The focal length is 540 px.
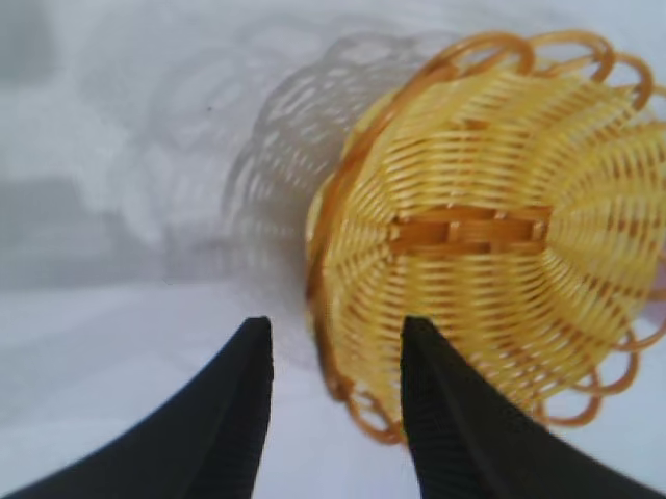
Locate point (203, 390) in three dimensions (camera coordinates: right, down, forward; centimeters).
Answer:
(-2.2, 2.5, 8.8)

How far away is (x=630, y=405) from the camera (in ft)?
0.953

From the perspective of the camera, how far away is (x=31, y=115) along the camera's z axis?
12.4 centimetres

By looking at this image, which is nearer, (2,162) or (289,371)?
(2,162)

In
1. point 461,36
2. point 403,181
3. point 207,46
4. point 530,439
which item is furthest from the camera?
point 461,36

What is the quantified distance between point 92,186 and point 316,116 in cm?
6.7

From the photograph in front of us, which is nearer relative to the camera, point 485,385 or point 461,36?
point 485,385

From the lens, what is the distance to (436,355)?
0.331ft

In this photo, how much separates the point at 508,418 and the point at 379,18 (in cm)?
13.2

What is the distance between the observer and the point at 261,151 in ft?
0.515

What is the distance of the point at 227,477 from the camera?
0.252 feet

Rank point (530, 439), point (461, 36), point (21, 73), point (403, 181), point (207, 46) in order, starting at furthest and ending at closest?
1. point (461, 36)
2. point (403, 181)
3. point (207, 46)
4. point (21, 73)
5. point (530, 439)

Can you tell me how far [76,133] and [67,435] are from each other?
7.8cm

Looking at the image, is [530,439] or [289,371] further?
[289,371]

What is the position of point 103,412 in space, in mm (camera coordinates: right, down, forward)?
(-63, 48, 146)

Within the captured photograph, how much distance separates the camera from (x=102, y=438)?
0.147m

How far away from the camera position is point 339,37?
0.164m

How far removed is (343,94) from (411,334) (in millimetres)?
88

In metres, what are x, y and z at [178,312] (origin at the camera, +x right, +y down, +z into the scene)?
(-0.045, 0.022, 0.152)

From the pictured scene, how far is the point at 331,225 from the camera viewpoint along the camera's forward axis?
0.497 feet

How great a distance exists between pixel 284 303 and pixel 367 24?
9.1cm

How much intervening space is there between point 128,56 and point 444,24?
106 millimetres

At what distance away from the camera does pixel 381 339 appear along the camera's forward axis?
0.553 feet
